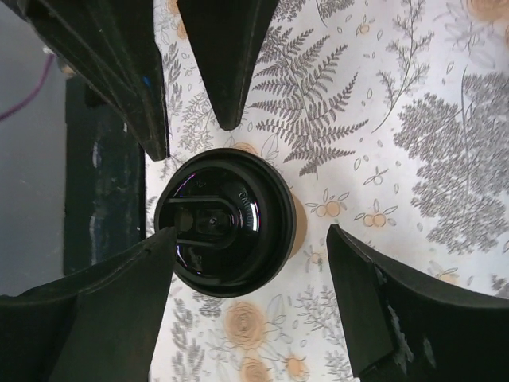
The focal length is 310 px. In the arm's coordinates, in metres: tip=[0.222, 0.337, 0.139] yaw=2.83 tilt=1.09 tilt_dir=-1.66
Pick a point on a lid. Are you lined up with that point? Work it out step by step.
Lid: pixel (227, 202)
Where the gripper would land, going straight down: (264, 236)
Offset right in the image ≈ -0.021 m
Offset up in the image ≈ 0.019 m
Image right, in the arm's axes = (cos(yaw), sin(yaw)) = (cos(2.83), sin(2.83)) = (-0.952, 0.307)
Image up, in the arm's axes = (-sin(yaw), cos(yaw)) = (-0.307, -0.952)
Move = offset right · image right + offset up · image up = -0.021 · (-0.952, 0.307) + 0.019 · (-0.307, -0.952) = (0.014, -0.025) m
Goal = tip + move = (0.222, 0.337) + (0.014, -0.025) = (0.236, 0.312) m
Distance to move = √(0.014² + (-0.025)²) = 0.029 m
Lined up (within 0.02 m)? 0.029 ≥ 0.02, so no
